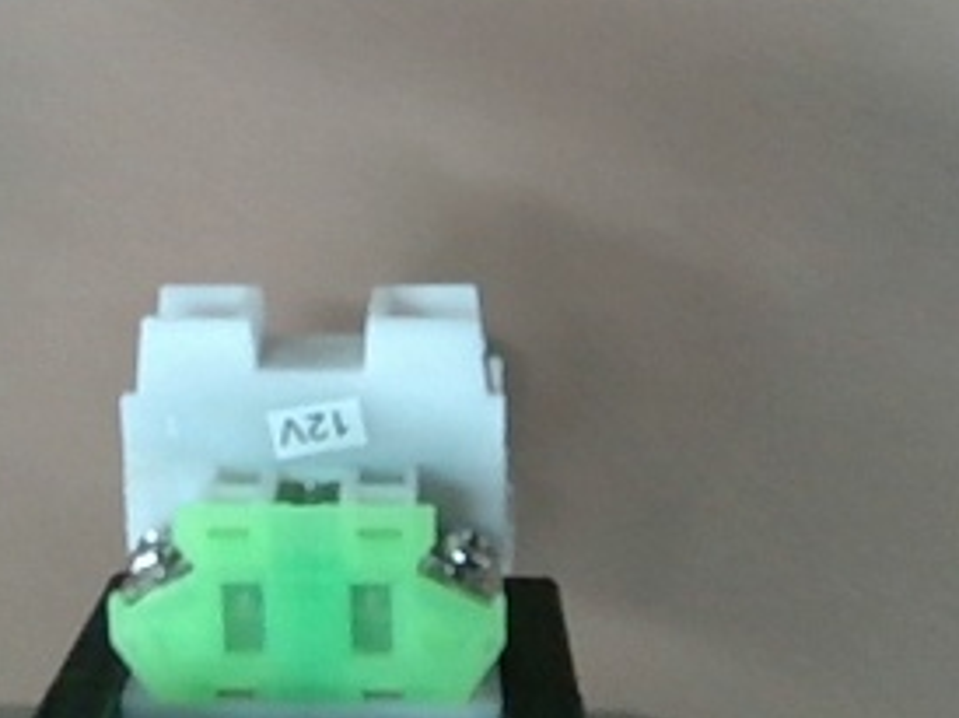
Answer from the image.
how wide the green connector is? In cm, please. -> 2.0 centimetres
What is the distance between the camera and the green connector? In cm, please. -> 13.1 centimetres
